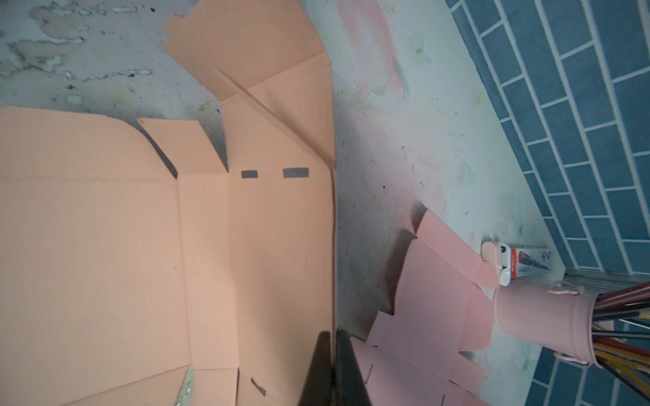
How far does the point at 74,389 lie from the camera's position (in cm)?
14.9

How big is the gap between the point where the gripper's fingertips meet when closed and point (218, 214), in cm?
13.3

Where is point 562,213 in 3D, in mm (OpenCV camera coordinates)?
(514, 2, 510)

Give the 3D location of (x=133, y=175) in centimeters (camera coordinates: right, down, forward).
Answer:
(-14.2, -2.5, 16.5)

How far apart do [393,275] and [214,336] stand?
206 mm

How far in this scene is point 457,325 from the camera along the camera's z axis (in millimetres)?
348

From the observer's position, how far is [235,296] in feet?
0.599

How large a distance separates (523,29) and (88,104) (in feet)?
1.843

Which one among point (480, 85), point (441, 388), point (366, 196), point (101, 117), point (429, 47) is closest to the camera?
point (101, 117)

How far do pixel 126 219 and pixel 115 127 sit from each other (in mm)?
60

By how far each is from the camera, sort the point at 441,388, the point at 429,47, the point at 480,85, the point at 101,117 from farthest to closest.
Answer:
the point at 480,85 → the point at 429,47 → the point at 441,388 → the point at 101,117

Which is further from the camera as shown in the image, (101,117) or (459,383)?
(459,383)

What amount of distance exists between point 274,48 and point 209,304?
17.5cm

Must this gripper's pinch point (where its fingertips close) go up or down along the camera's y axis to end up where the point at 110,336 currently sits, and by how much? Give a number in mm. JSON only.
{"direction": "down", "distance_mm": 30}

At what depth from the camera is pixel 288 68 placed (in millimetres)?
110

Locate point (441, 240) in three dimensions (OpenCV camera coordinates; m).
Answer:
(0.161, 0.038, 0.335)

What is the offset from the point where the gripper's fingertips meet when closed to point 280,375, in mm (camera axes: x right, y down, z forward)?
(-29, 40, 42)

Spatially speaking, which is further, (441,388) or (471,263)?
(471,263)

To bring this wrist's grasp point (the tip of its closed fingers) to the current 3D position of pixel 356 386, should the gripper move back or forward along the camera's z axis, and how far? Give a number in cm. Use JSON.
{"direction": "back", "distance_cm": 2.8}

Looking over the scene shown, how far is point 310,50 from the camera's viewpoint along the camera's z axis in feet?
0.326

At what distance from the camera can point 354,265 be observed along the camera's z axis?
26.7 cm

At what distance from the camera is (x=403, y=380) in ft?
0.959

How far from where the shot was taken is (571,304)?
318 millimetres

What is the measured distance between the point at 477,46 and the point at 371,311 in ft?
1.557

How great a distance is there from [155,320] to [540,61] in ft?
1.989

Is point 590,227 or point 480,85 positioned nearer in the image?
point 480,85

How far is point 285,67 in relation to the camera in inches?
4.35
